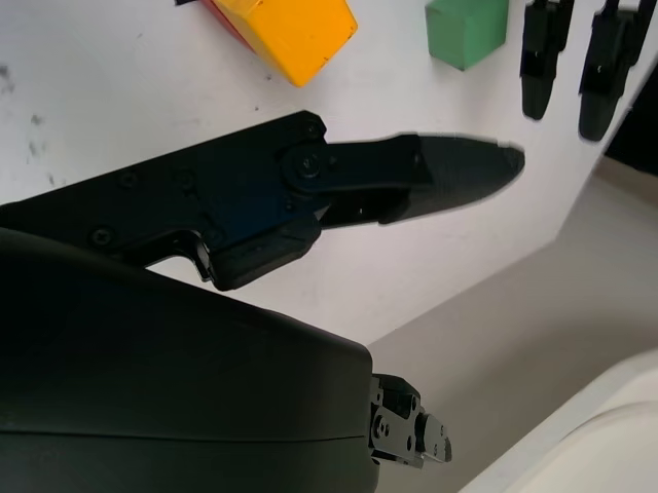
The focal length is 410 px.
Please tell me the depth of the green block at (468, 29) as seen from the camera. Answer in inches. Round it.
13 inches.
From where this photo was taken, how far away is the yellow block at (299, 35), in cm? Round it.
20 centimeters.
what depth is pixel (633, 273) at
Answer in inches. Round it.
41 inches.
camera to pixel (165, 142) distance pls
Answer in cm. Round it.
30 centimeters.
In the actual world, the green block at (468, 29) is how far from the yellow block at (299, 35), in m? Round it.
0.19 meters.
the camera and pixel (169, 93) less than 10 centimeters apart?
No.
